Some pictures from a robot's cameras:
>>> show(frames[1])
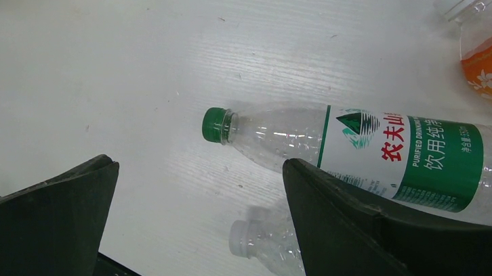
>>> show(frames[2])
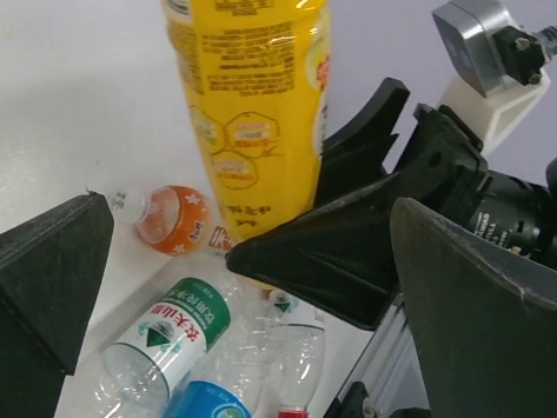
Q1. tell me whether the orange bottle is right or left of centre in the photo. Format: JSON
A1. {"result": "left"}

